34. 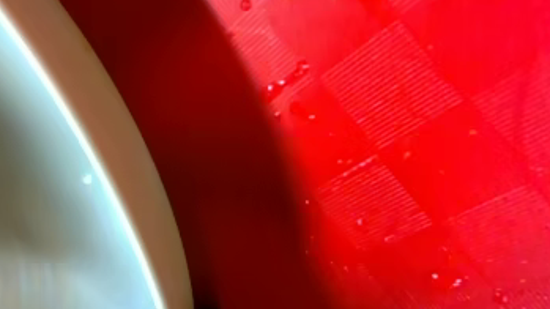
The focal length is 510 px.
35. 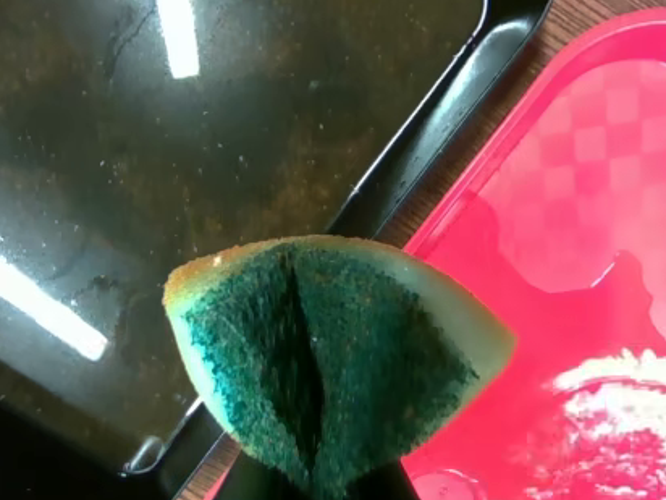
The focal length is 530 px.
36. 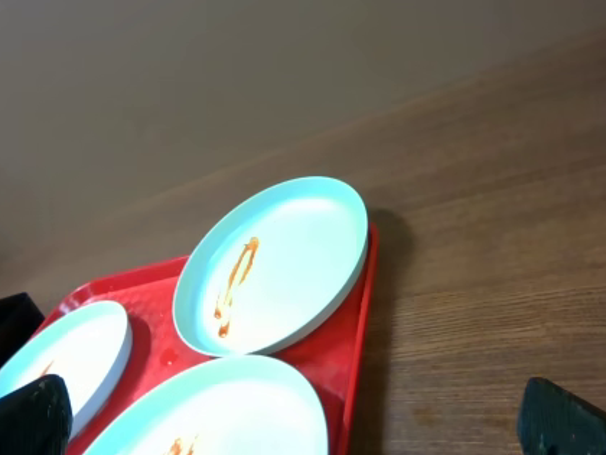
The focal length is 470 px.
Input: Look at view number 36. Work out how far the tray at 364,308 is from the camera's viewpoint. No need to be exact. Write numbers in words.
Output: Thirty-one centimetres.
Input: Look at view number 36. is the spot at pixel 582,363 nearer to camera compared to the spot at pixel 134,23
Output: Yes.
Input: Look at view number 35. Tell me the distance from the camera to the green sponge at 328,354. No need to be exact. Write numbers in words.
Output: Seven centimetres.
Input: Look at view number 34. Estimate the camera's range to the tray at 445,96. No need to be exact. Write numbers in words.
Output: Seven centimetres.
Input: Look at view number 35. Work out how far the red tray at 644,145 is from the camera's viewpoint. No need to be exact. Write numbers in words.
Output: Twenty centimetres.
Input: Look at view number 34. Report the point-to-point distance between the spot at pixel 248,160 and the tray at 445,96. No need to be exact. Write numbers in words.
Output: Three centimetres.
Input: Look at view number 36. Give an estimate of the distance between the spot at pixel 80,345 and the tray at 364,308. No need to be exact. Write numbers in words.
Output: Thirty-two centimetres.
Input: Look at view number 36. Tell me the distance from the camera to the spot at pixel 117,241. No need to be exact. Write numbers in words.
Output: Sixty-six centimetres.
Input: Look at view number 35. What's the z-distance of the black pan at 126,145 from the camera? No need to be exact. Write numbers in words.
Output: Twenty centimetres.
